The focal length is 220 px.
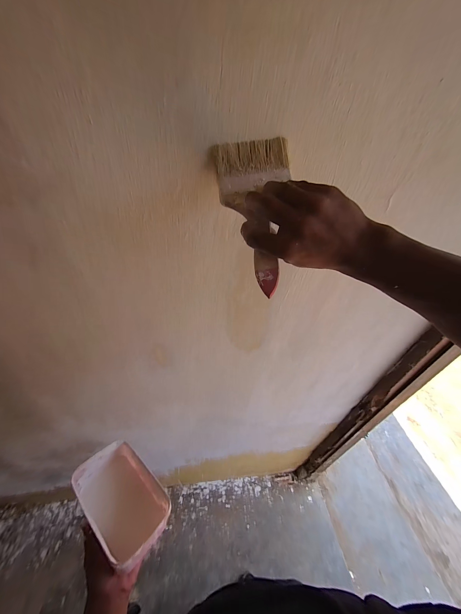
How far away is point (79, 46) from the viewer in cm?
21.3

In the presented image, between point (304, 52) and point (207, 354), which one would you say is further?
point (207, 354)

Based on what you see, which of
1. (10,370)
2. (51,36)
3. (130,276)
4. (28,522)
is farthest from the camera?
(28,522)

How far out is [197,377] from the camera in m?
0.582

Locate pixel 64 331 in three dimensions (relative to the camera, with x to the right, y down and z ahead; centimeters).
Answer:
(-34.2, 5.0, 44.5)

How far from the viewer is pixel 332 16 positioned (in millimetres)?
217

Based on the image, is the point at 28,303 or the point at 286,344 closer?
the point at 28,303

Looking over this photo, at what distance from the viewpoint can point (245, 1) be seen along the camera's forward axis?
0.208m

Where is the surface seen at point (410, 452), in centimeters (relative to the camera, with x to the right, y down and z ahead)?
(123.9, 99.8, 149.1)

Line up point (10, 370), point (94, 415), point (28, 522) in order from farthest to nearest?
1. point (28, 522)
2. point (94, 415)
3. point (10, 370)

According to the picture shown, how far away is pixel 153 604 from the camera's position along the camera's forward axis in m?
0.875

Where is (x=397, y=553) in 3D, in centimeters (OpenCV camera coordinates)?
(83.9, 124.3, 109.1)

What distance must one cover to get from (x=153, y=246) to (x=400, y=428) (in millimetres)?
2129

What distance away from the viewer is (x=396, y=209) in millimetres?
349

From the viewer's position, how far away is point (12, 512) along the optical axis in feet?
3.291

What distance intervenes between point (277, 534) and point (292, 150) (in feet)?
5.085

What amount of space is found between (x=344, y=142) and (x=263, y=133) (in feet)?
0.361

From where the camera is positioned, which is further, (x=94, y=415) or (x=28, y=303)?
(x=94, y=415)

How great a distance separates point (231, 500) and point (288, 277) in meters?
1.324

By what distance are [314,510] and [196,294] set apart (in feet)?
4.704

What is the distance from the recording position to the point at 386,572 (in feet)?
3.389

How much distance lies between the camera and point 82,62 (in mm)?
220

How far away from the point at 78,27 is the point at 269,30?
185 millimetres
